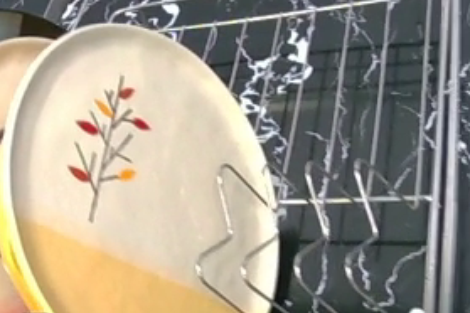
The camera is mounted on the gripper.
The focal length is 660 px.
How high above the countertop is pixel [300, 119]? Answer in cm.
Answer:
~0.0 centimetres.
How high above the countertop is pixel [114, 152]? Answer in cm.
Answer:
~14.6 centimetres.
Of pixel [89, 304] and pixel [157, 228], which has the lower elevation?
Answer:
Pixel [157, 228].
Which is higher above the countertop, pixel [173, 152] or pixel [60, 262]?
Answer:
Pixel [60, 262].
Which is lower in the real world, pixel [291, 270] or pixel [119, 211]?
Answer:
Pixel [291, 270].
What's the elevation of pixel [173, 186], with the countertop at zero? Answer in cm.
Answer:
~10.8 centimetres.
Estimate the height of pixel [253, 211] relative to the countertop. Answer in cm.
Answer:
~4.8 centimetres.
